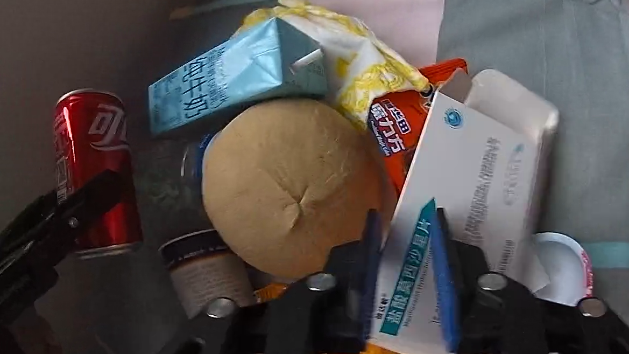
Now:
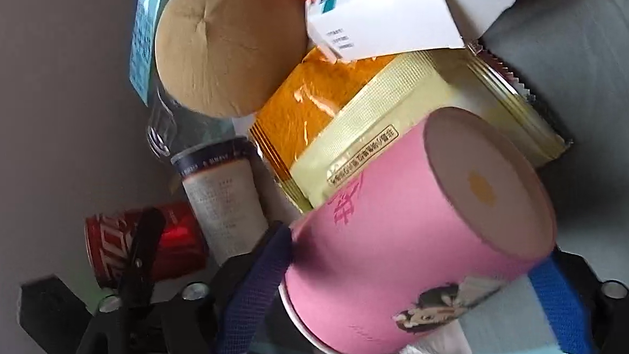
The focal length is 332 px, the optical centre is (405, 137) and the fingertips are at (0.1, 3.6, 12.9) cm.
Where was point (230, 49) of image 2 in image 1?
[307, 246]
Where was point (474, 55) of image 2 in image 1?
out of view
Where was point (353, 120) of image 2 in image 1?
out of view
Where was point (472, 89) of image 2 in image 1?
out of view
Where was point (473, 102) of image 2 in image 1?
out of view
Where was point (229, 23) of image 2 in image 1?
[320, 224]
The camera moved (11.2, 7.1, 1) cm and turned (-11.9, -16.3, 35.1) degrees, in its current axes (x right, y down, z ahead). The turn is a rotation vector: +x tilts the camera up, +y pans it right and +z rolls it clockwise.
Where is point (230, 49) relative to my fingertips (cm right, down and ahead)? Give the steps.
In image 1: (307, 246)
Lens distortion: too large to triangulate
Estimated depth ≈ 14.6 cm
Right of the camera ≈ -8.8 cm
Down from the camera ≈ -4.4 cm
From the fingertips = (right, down, depth) − fingertips = (-8.8, -4.4, 14.6) − (0.1, 3.6, 12.9) = (-8.9, -8.0, 1.7) cm
Would the fingertips close on that exact spot? no
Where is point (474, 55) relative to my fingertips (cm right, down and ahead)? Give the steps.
In image 1: out of view, so can't triangulate
Estimated depth ≈ 12.1 cm
Right of the camera = (x − centre x) × depth ÷ focal length = (474 − 405) × 12.1 ÷ 332 = 2.5 cm
Down from the camera = (y − centre y) × depth ÷ focal length = (55 − 137) × 12.1 ÷ 332 = -3.0 cm
From the fingertips = (right, down, depth) − fingertips = (2.5, -3.0, 12.1) − (0.1, 3.6, 12.9) = (2.4, -6.6, -0.8) cm
Would the fingertips close on that exact spot? no
